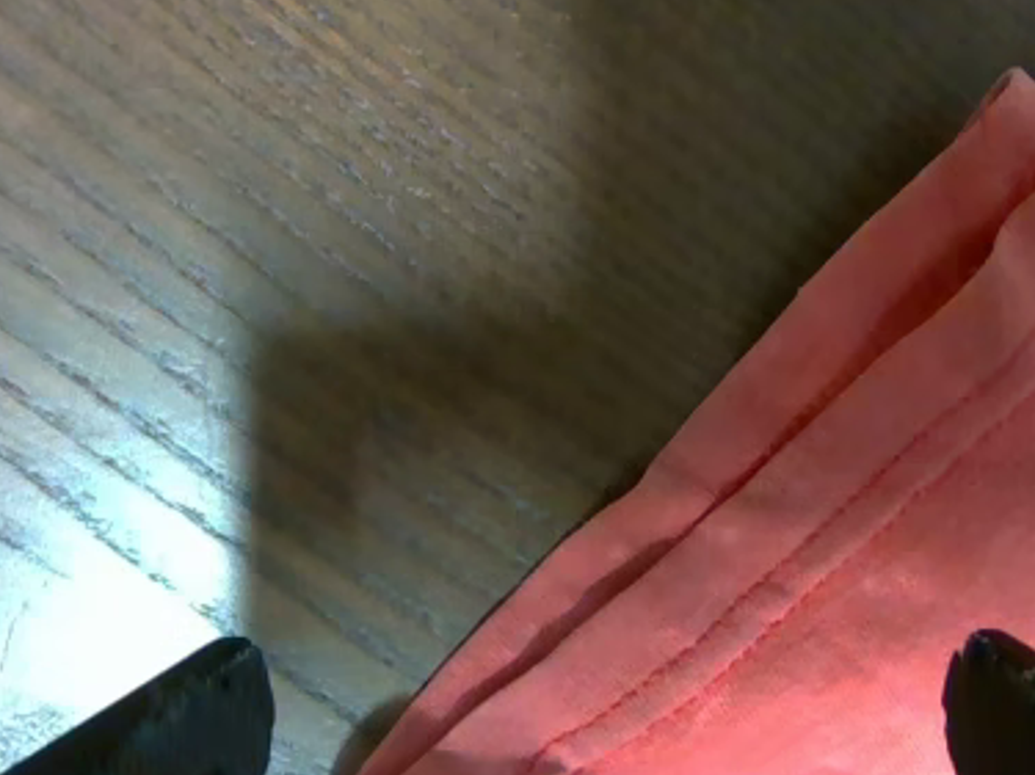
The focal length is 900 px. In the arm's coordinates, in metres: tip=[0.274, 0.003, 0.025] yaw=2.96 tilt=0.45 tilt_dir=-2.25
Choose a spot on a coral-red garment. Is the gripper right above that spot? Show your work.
Coral-red garment: pixel (1025, 442)
Going straight down, the gripper lands at: (547, 576)
Gap right in the image ~ 0.078 m
Gap up in the image ~ 0.018 m
Image right, in the arm's axes = (cos(yaw), sin(yaw)) = (cos(2.96), sin(2.96)) = (-0.984, 0.181)
Image up, in the arm's axes = (-sin(yaw), cos(yaw)) = (-0.181, -0.984)
Move = gap right * image right + gap up * image up = 0.078 * (-0.984, 0.181) + 0.018 * (-0.181, -0.984) = (-0.080, -0.004) m
New position = tip + move = (0.274, 0.003) + (-0.080, -0.004) = (0.194, -0.001) m
Length of the move = sqrt((-0.080)**2 + (-0.004)**2) = 0.080 m
Lined up (within 0.02 m)? 0.080 >= 0.02, so no
